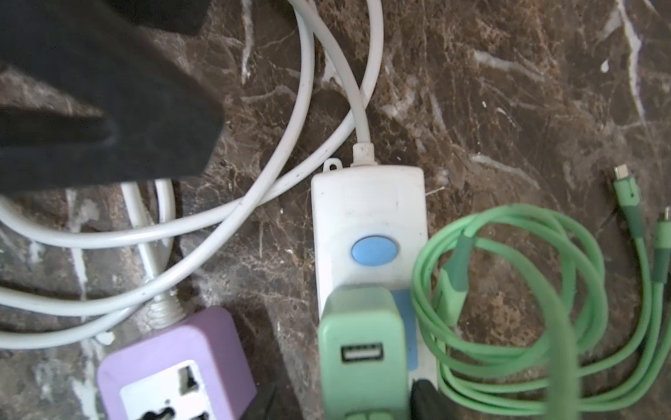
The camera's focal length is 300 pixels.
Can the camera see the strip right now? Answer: Yep
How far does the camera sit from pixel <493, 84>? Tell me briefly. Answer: Somewhere near 16.7 centimetres.
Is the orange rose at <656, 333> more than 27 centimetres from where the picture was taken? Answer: This image doesn't seem to have an orange rose in it.
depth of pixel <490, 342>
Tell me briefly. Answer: About 15.9 centimetres.
